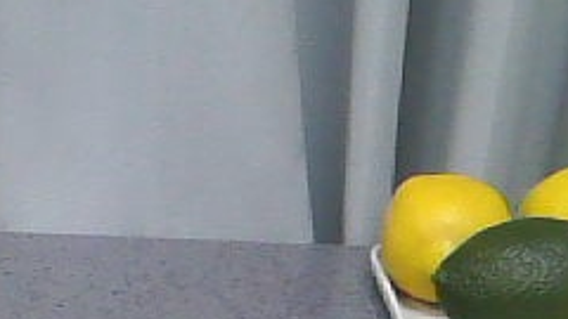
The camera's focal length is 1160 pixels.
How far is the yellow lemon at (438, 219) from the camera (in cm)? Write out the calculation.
Real span ≈ 6.3 cm
Endpoints: (391, 275), (474, 178)
Apparent span = sqrt((474 - 391)^2 + (275 - 178)^2) = 128 px
Depth = focal length * real span / apparent span = 1160 * 6.3 / 128 = 57.1 cm
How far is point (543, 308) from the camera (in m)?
0.49
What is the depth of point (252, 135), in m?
0.65
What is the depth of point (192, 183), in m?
0.66
